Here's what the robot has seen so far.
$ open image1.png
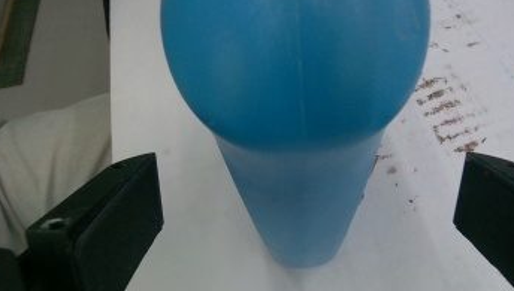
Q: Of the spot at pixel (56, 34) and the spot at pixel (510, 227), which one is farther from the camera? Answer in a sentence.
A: Between the spot at pixel (510, 227) and the spot at pixel (56, 34), the more distant from the lens is the spot at pixel (56, 34).
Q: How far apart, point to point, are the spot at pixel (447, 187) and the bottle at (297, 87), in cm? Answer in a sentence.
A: The spot at pixel (447, 187) and the bottle at (297, 87) sit about 19.1 centimeters from each other.
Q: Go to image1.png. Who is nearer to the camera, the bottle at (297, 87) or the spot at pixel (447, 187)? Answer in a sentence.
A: Between the bottle at (297, 87) and the spot at pixel (447, 187), the one that comes first in depth is the bottle at (297, 87).
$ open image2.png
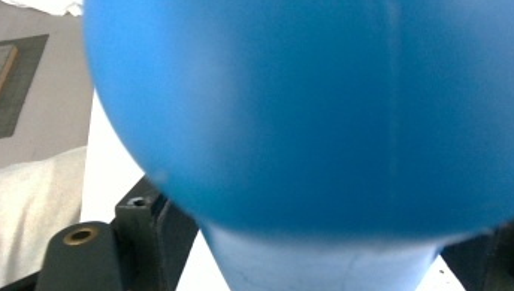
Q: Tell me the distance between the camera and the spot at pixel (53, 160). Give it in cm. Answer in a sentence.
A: The distance from the camera to the spot at pixel (53, 160) is 40.5 centimeters.
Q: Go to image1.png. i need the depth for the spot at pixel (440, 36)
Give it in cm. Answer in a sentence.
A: In camera coordinates, the spot at pixel (440, 36) has a depth of 25.4 centimeters.
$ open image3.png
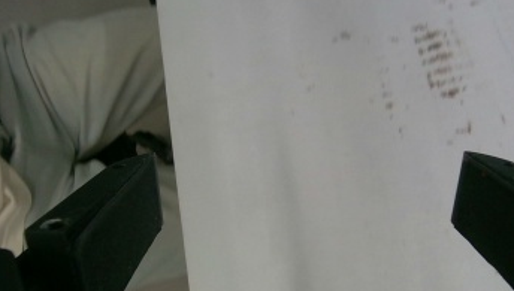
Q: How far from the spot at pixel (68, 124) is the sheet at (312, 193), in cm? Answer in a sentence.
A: The real-world distance between the sheet at (312, 193) and the spot at pixel (68, 124) is approximately 35.8 centimeters.
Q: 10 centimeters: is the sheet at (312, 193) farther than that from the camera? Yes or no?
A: yes
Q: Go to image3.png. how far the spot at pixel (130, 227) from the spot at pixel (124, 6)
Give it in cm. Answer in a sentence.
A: A straight line from the spot at pixel (130, 227) to the spot at pixel (124, 6) would be 117.7 centimeters long.
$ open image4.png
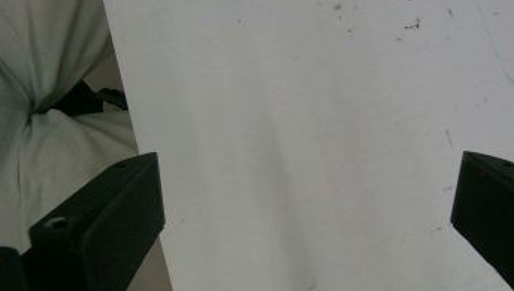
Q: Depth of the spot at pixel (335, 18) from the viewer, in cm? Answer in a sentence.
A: The distance from the camera to the spot at pixel (335, 18) is 26.4 centimeters.
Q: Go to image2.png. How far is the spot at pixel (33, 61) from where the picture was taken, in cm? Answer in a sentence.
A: As far as I can tell, the spot at pixel (33, 61) is 140.1 centimeters from the camera.
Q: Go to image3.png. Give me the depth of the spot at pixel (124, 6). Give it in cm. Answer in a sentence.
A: The range from the camera to the spot at pixel (124, 6) is 108.1 centimeters.
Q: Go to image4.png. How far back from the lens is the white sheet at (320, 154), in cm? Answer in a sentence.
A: Seen from the camera, the white sheet at (320, 154) lies at a depth of 25.1 centimeters.
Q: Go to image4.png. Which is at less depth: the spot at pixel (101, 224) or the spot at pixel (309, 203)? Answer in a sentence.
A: Between the spot at pixel (101, 224) and the spot at pixel (309, 203), the one more in the foreground is the spot at pixel (101, 224).
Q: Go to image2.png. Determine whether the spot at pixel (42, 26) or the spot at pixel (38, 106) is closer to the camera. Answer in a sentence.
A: Out of the spot at pixel (42, 26) and the spot at pixel (38, 106), closest to the camera is the spot at pixel (38, 106).
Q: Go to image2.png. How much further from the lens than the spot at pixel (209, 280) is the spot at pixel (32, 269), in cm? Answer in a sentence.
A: Subtracting the depth of the spot at pixel (209, 280) from that of the spot at pixel (32, 269) gives 18.2 centimeters.
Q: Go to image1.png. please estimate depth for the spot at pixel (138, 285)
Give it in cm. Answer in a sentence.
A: The image puts the spot at pixel (138, 285) at a depth of 19.5 centimeters.
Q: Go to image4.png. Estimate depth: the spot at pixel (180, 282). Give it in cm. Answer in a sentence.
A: From the lens, the spot at pixel (180, 282) is about 24.3 centimeters away.
